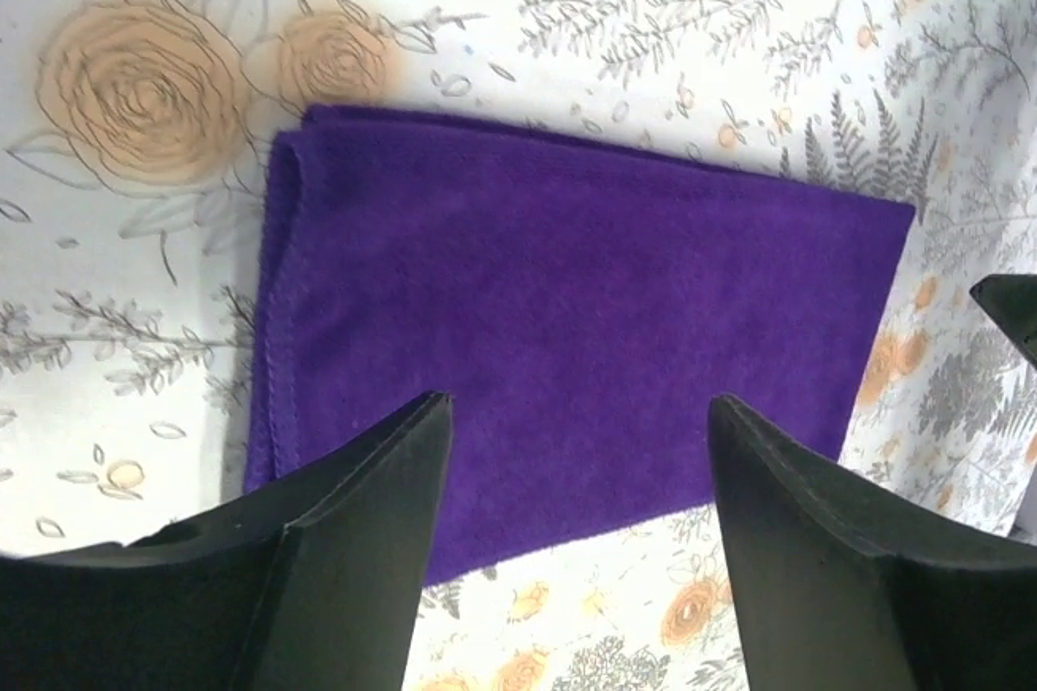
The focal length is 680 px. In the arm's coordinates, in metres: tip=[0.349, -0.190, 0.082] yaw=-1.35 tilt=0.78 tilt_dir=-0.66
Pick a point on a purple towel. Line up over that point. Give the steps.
Purple towel: pixel (584, 282)
Going straight down, the gripper lands at: (439, 310)
Gap right in the picture ≈ 0.052 m
Gap up in the picture ≈ -0.004 m
Picture right, in the arm's axes = (cos(yaw), sin(yaw)) = (cos(-1.35), sin(-1.35)) = (0.219, -0.976)
Picture up, in the arm's axes = (-sin(yaw), cos(yaw)) = (0.976, 0.219)
Move = gap right × picture right + gap up × picture up = 0.052 × (0.219, -0.976) + (-0.004) × (0.976, 0.219) = (0.007, -0.052) m
Goal = tip + move = (0.349, -0.190) + (0.007, -0.052) = (0.356, -0.242) m
Length of the move = √(0.007² + (-0.052)²) = 0.052 m
Lined up already (within 0.02 m)? 0.052 ≥ 0.02, so no
